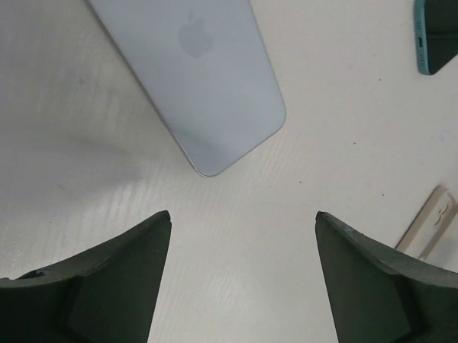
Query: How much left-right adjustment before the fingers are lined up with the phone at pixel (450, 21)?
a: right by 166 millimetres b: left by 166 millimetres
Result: a
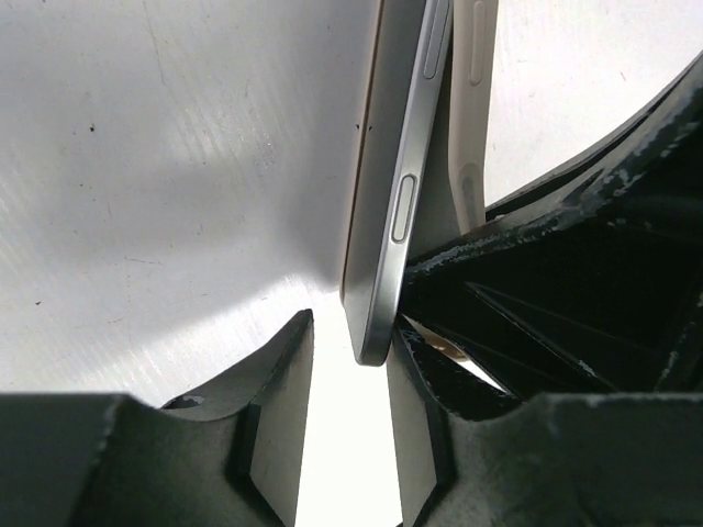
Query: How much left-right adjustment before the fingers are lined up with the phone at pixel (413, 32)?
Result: Right by 17 millimetres.
